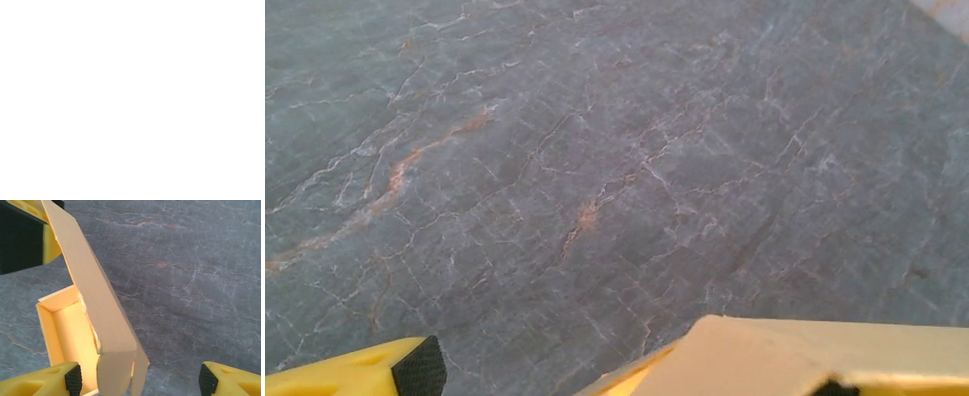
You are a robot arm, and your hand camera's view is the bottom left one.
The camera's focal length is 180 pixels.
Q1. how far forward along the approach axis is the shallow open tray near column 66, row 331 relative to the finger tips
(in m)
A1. 0.161

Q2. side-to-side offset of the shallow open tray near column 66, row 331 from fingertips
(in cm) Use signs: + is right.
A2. -11.3

